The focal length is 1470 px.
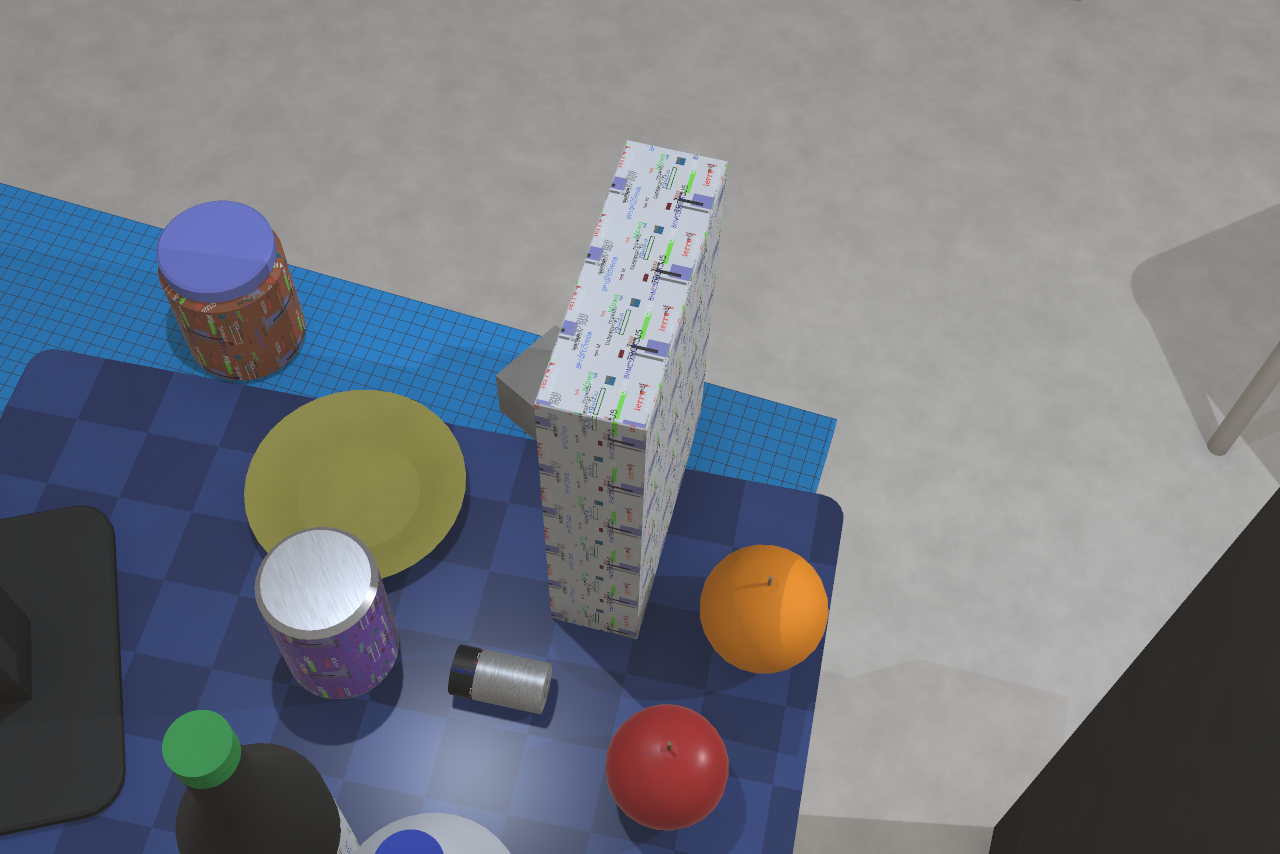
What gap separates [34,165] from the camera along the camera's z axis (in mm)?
2199

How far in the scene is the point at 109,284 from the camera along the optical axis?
1121 mm

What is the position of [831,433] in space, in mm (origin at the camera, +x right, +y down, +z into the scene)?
(139, 5, 1068)

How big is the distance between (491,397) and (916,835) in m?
0.92

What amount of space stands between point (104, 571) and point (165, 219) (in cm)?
127.5

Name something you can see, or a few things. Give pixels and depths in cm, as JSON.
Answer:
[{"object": "plate", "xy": [359, 476], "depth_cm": 103.7}, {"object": "box", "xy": [628, 385], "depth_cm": 75.6}]

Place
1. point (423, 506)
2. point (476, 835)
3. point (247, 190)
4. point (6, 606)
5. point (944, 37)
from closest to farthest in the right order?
point (476, 835), point (6, 606), point (423, 506), point (247, 190), point (944, 37)

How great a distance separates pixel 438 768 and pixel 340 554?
157 millimetres

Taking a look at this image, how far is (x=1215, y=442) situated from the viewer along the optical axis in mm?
1968

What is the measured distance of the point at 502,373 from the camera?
1031 millimetres

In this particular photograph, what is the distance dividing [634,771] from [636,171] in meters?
0.35

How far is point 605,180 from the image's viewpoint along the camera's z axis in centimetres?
220.6

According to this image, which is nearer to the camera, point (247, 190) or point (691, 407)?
point (691, 407)

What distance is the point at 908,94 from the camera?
2306 mm

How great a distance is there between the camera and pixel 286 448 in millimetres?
1036

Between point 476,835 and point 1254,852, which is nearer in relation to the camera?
point 476,835

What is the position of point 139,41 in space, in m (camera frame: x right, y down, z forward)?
(-0.795, -0.612, 2.331)

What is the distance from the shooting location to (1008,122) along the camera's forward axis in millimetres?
2280
